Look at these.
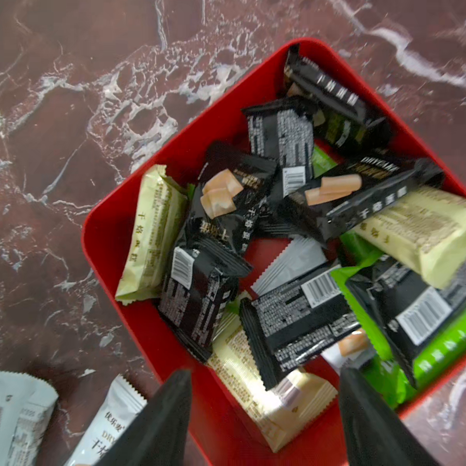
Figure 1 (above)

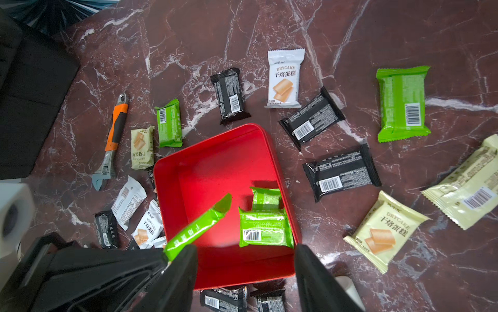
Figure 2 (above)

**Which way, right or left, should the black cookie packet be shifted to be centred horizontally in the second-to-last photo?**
Left

